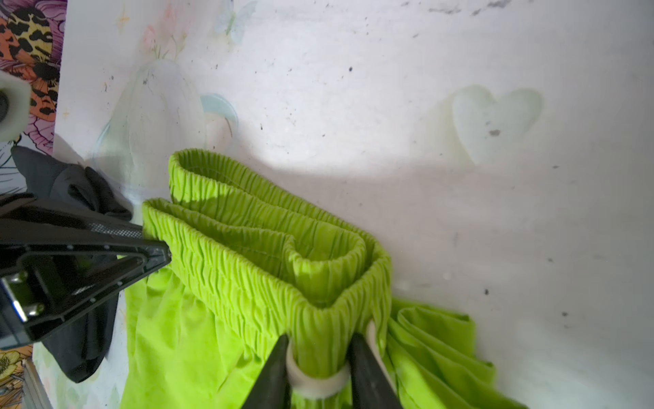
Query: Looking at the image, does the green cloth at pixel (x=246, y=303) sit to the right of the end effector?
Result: no
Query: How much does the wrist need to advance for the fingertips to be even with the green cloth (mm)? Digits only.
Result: 23
